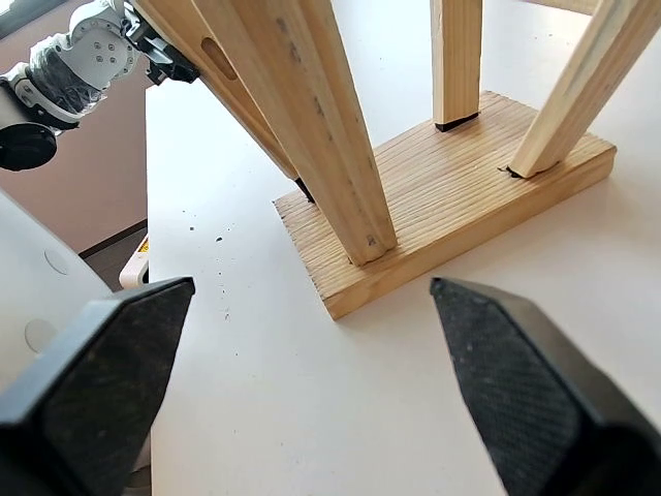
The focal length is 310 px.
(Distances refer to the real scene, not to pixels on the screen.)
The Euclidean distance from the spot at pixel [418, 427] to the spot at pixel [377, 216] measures 124 millimeters.
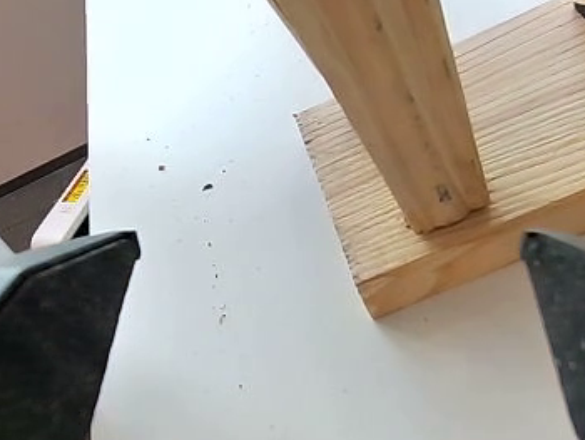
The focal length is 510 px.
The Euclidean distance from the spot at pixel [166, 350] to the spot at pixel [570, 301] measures 221 millimeters.
